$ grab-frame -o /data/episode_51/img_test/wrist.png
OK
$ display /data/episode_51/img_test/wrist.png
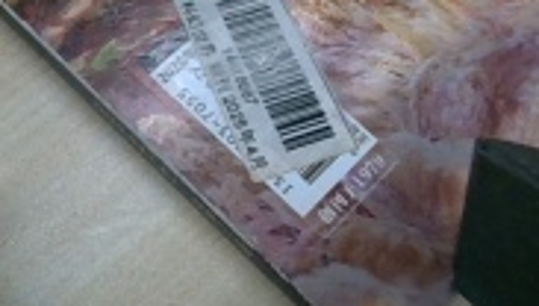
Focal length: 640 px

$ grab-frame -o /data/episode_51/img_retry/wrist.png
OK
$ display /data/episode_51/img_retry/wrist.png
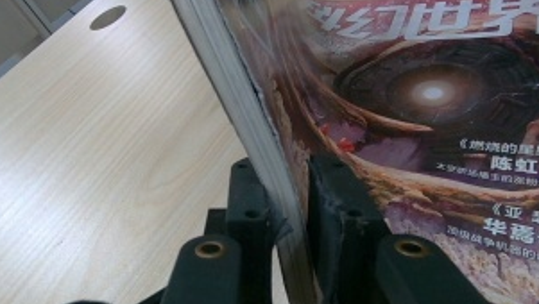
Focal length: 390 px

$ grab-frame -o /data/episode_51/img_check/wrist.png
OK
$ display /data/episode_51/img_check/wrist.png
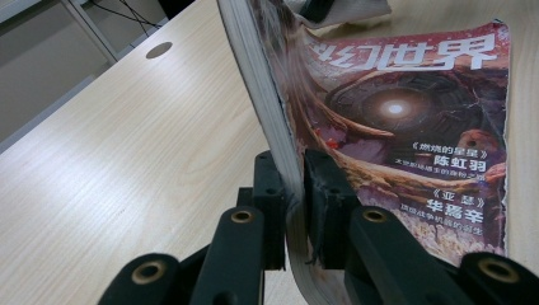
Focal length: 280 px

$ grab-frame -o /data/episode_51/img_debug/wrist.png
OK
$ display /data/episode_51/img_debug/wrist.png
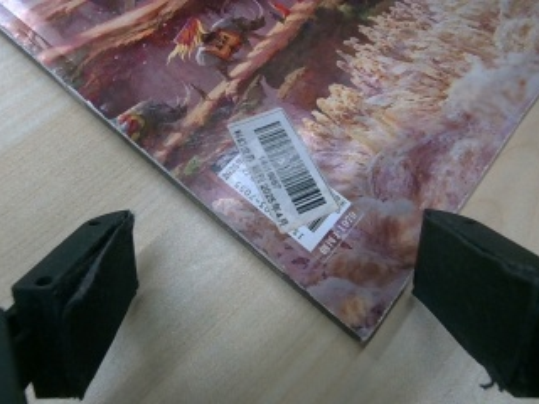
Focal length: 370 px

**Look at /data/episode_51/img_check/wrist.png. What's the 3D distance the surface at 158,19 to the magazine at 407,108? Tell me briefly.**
~97.2 inches

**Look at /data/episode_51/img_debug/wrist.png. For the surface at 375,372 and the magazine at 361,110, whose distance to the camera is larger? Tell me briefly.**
The magazine at 361,110 sits farther back.

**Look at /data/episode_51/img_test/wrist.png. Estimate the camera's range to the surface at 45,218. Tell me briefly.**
I'd estimate 4.1 inches.

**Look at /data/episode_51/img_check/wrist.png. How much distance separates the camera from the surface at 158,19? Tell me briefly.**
86.8 inches from the camera.

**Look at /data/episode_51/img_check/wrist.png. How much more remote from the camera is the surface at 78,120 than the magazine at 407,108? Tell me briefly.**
7.4 inches more distance.

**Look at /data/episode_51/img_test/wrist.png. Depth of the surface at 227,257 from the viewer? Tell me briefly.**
I'd say 4.2 inches.

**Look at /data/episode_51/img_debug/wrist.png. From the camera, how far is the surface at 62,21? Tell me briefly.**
Maybe 5.2 inches.

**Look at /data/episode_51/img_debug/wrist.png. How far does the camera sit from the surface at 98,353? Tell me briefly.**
About 2.7 inches from the camera.

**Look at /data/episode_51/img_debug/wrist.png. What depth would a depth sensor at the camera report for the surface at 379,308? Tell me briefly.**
That's 3.9 inches.

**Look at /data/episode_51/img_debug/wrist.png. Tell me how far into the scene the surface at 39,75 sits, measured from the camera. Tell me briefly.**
Estimated at 5.1 inches.

